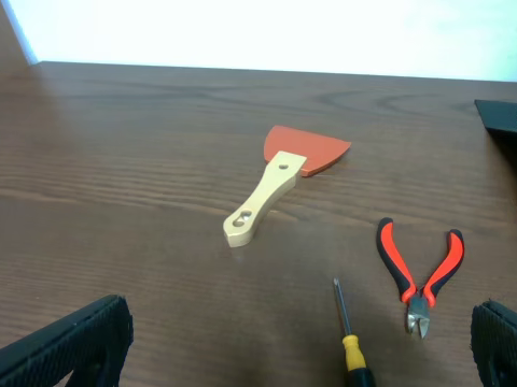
Looking at the wrist camera feed, what's the up/down separation between the screwdriver at (354, 366) and the gripper's pointing line?
A: down 12 cm B: up 12 cm
=> A
In which lateral direction, left or right, does the pliers at (421, 300) sit relative to the gripper?
A: left B: right
=> B
In order to align with the screwdriver at (354, 366), should the arm translate left or right?
A: left B: right
=> B
how far r the fingers from the orange scraper at (302, 152)
A: 30 cm B: 121 cm C: 48 cm D: 76 cm
=> A
How far forward must the end effector still travel before its fingertips draw even with the screwdriver at (354, 366)?
A: 8 cm B: 4 cm
=> A
